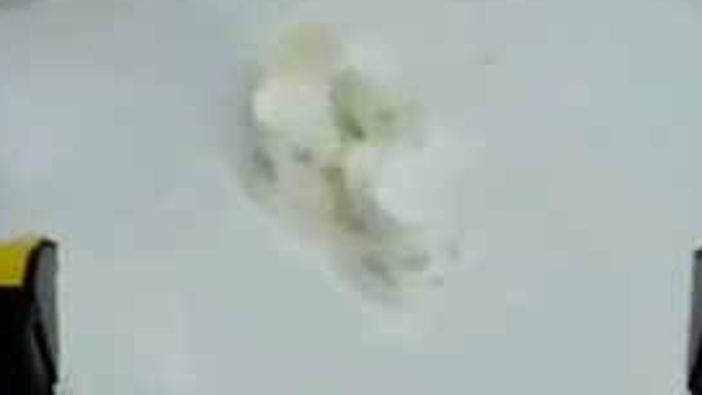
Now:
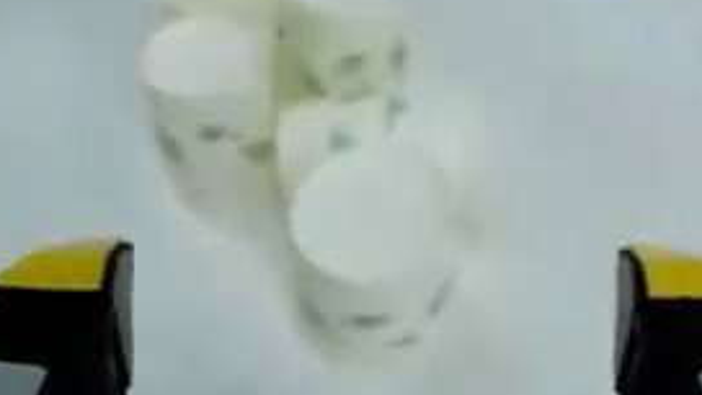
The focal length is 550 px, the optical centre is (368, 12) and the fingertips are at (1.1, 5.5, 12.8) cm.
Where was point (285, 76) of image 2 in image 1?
[342, 123]
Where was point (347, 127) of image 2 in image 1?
[387, 156]
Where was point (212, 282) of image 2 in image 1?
[295, 264]
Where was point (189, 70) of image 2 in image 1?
[291, 115]
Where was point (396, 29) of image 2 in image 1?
[410, 96]
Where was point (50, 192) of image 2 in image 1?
[152, 205]
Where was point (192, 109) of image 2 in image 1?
[294, 140]
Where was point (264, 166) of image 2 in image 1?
[331, 184]
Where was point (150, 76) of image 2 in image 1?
[260, 115]
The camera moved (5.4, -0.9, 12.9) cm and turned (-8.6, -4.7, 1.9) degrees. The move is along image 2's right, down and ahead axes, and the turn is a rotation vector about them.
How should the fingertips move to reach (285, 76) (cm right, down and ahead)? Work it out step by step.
In image 1: (342, 123)
Lens distortion: small
Corrected for the turn = (342, 123) rotated by (8.6, 4.7, -1.9) degrees = (390, 39)
Shift in x = 390 - 285 = 105 px
Pixels from centre = 390 - 368 = 22 px
Depth = (focal length * move right - pixels from centre * move ahead) / shift = (550 * 5.4 - 22 * 12.9) / 105 = (2970 - 283.8) / 105 = 2686.2 / 105 = 25.6 cm
Right of the camera = (x - centre x) * depth / focal length = (285 - 368) * 25.6 / 550 = -3.9 cm
Down from the camera = (y - centre y) * depth / focal length = (76 - 12) * 25.6 / 550 = 3.0 cm
From the fingertips = (right, down, depth) - fingertips = (-3.9, 3.0, 25.6) - (1.1, 5.5, 12.8) = (-5.0, -2.5, 12.8) cm
Between the fingers? no
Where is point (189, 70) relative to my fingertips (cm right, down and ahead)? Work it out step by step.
In image 1: (291, 115)
Lens distortion: small
Corrected for the turn = (291, 115) rotated by (8.6, 4.7, -1.9) degrees = (340, 32)
Shift in x = 340 - 189 = 151 px
Pixels from centre = 340 - 368 = -28 px
Depth = (focal length * move right - pixels from centre * move ahead) / shift = (550 * 5.4 - (-28) * 12.9) / 151 = (2970 - (-361.2)) / 151 = 3331.2 / 151 = 22.1 cm
Right of the camera ~ -7.5 cm
Down from the camera ~ 2.5 cm
From the fingertips = (right, down, depth) - fingertips = (-7.5, 2.5, 22.1) - (1.1, 5.5, 12.8) = (-8.6, -3.0, 9.3) cm
Between the fingers? no
